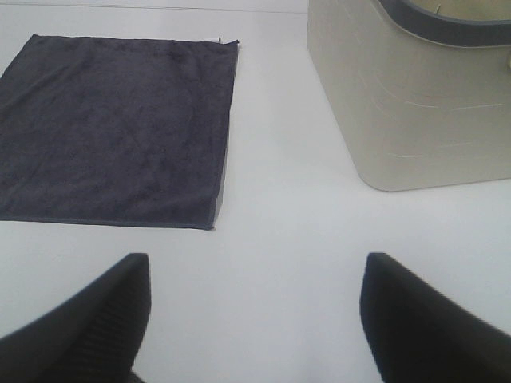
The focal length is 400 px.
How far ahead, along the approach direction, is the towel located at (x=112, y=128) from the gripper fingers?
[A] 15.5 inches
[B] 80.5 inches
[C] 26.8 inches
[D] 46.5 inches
[A]
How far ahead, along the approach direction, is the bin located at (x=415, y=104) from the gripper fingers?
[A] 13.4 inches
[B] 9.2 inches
[B]
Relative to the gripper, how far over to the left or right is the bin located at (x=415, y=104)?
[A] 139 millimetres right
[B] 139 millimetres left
[A]
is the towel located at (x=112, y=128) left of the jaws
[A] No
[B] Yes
[B]
